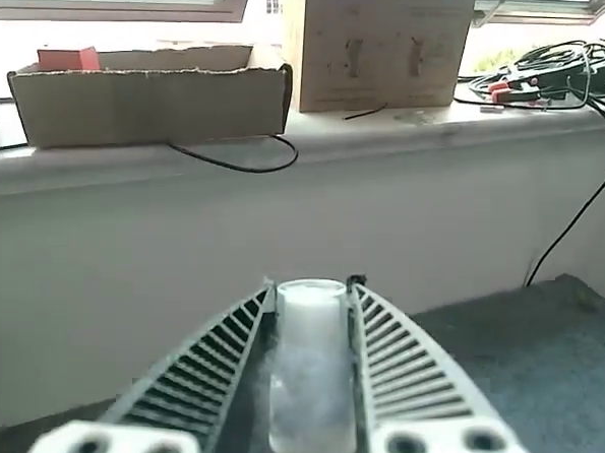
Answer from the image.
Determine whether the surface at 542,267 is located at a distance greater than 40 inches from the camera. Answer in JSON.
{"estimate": false}
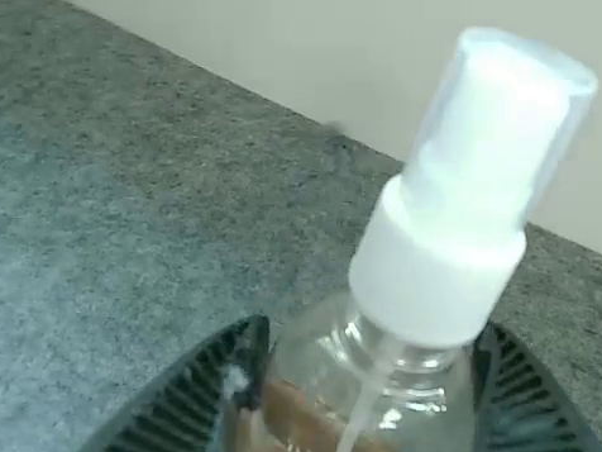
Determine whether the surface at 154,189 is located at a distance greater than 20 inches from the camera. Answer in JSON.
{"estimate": false}
